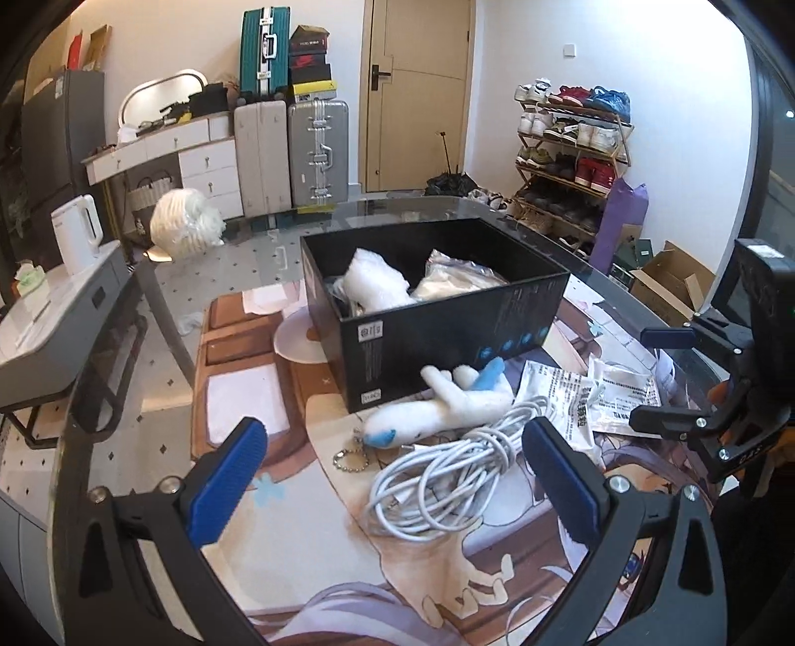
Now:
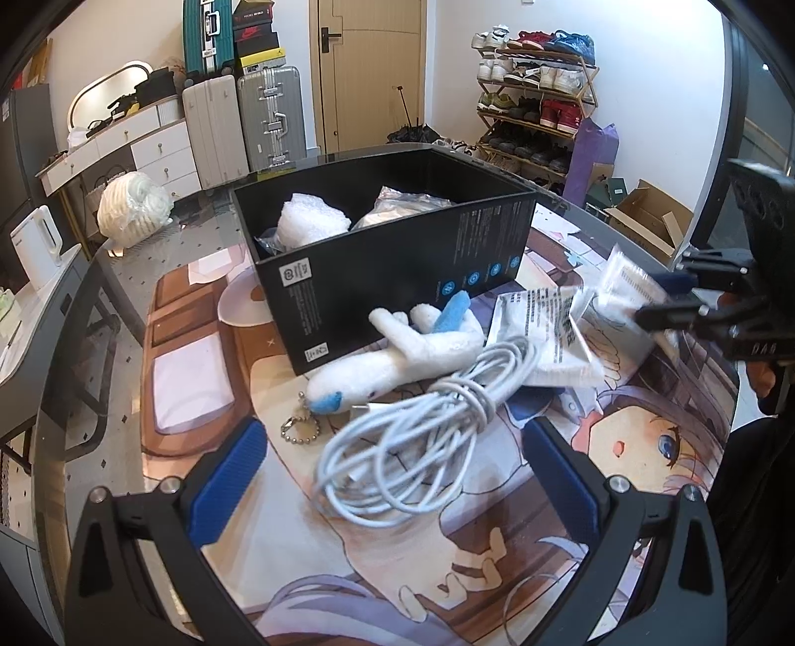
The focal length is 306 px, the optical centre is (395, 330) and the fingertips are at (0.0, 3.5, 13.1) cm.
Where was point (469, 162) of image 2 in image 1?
[513, 236]
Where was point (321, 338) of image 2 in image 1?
[376, 385]
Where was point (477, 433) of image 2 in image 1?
[500, 474]
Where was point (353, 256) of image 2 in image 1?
[417, 322]
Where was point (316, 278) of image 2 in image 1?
[385, 337]
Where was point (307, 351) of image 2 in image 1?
[363, 394]
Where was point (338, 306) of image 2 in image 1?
[396, 360]
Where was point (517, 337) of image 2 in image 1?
[539, 397]
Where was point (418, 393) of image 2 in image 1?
[453, 439]
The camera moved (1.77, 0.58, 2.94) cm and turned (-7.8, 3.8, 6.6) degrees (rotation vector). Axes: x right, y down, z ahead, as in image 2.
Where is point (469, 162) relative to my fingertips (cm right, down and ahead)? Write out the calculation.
In image 1: (513, 236)
Lens distortion: too large to triangulate
Depth ≈ 21.1 cm
Right of the camera ≈ 5.9 cm
Down from the camera ≈ -13.3 cm
Offset = (right, down, depth) - fingertips = (5.9, -13.3, 21.1) - (0.0, 3.5, 13.1) = (5.9, -16.8, 8.0) cm
Between the fingers? no
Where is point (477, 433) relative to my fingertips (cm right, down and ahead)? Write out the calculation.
In image 1: (500, 474)
Lens distortion: too large to triangulate
Depth ≈ 12.4 cm
Right of the camera ≈ 3.6 cm
Down from the camera ≈ 4.5 cm
Offset = (right, down, depth) - fingertips = (3.6, 4.5, 12.4) - (0.0, 3.5, 13.1) = (3.6, 1.0, -0.7) cm
Between the fingers? maybe
